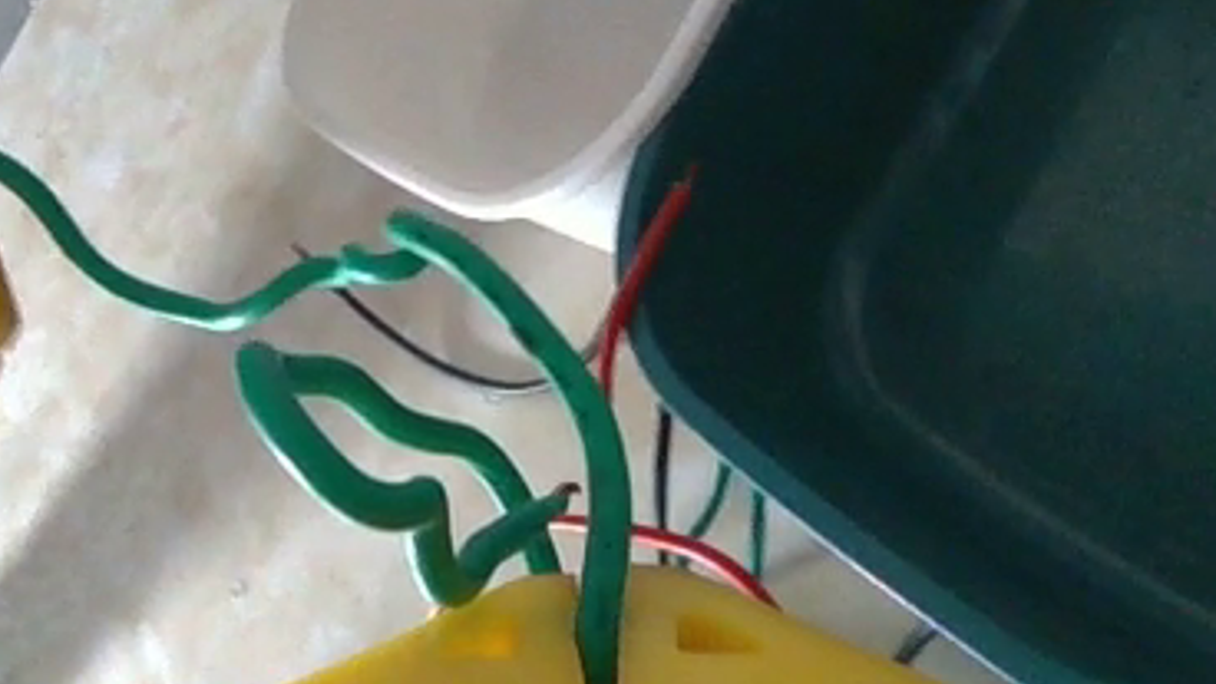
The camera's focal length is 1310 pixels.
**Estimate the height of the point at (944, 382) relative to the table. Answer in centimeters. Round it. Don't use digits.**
zero centimetres

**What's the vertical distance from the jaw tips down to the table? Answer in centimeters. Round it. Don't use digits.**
seventeen centimetres

